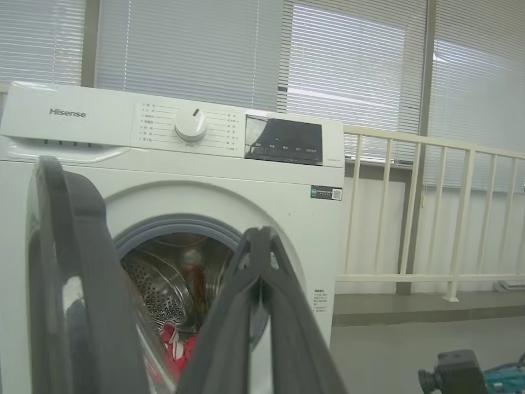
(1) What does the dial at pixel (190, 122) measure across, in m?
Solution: 0.053 m
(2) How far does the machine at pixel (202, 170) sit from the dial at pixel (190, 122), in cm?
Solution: 8.4 cm
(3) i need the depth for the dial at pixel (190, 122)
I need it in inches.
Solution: 17.9 in
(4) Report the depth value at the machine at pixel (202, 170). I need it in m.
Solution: 0.470 m
